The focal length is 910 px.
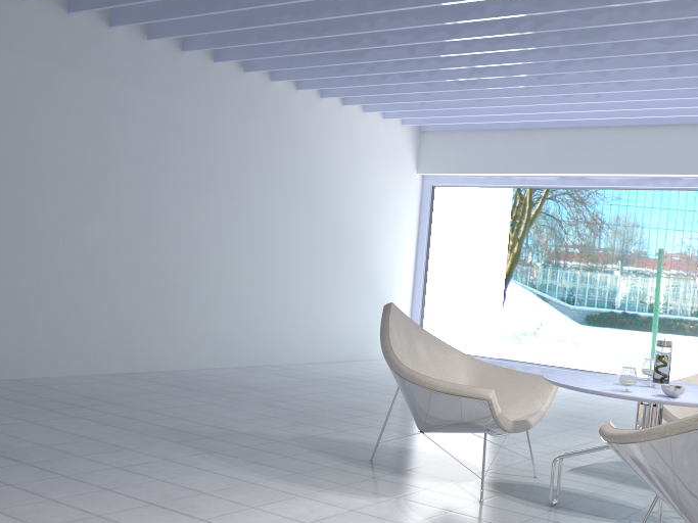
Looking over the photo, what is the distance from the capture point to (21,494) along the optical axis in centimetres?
317

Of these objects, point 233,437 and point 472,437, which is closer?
point 233,437

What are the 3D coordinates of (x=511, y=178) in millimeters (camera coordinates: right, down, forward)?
(1662, -849, 9347)

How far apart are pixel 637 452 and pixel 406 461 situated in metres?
1.89

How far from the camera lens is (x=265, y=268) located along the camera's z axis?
25.9 feet

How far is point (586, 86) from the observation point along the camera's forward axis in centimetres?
729

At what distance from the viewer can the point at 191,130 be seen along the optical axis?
7.10 m

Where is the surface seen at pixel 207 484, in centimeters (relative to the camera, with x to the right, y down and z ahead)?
(-56, 88, 354)

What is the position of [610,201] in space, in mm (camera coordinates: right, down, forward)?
(2978, -677, 10405)

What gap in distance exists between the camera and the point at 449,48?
6.42m

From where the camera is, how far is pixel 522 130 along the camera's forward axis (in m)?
9.15

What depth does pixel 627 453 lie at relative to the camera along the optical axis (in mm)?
2617

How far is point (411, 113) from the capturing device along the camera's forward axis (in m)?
9.06

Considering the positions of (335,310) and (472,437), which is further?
(335,310)

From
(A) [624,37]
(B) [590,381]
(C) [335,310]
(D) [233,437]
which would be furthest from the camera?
(C) [335,310]

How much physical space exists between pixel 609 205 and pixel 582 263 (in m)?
0.72

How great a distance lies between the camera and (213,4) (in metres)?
5.82

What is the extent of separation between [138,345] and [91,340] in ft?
1.46

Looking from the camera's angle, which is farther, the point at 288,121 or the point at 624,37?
the point at 288,121

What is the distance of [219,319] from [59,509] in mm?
4456

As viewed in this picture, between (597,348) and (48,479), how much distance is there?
8.03m

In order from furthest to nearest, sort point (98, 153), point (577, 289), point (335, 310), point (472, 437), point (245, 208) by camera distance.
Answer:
point (577, 289)
point (335, 310)
point (245, 208)
point (98, 153)
point (472, 437)

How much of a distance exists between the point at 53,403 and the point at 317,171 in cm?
397
